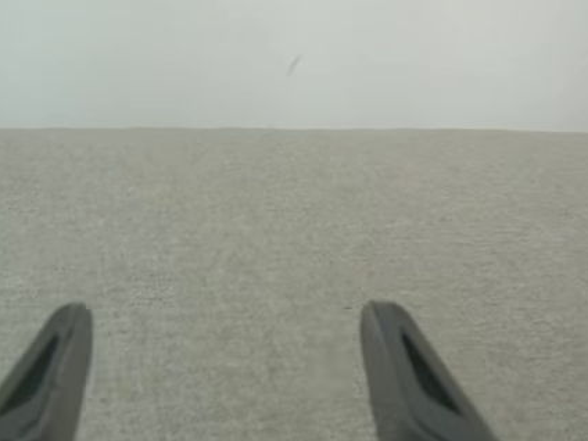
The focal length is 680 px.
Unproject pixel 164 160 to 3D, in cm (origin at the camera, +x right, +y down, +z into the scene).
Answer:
(-6.9, -3.2, 35.7)

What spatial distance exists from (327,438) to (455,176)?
0.739 ft

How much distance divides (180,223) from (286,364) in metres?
0.09

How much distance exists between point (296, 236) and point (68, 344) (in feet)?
0.68

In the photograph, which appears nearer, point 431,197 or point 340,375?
point 340,375

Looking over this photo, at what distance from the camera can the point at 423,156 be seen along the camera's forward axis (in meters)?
0.42

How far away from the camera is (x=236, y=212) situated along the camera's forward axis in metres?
0.31

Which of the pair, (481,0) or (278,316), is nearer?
(278,316)

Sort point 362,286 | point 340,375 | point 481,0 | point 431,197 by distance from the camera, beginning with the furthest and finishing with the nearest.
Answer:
1. point 481,0
2. point 431,197
3. point 362,286
4. point 340,375

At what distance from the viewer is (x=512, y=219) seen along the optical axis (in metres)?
0.35

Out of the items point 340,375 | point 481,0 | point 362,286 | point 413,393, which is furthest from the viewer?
point 481,0

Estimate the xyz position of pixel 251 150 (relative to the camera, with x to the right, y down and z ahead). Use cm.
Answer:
(-2.5, -4.0, 38.8)

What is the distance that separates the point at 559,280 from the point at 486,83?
40.4cm

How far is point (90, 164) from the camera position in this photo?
0.34 metres

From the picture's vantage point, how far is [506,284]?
29.4 cm

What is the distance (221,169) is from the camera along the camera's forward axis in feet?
1.15

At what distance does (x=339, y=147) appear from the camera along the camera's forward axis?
41.6 centimetres

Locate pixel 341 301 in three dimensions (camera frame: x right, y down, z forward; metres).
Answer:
(0.017, 0.031, 0.260)

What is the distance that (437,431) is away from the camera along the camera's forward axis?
0.08 meters

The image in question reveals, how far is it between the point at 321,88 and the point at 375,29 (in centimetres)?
6.6

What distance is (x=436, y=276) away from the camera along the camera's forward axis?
0.29 meters

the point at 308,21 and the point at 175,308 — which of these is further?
the point at 308,21

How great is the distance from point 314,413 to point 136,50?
40.6cm
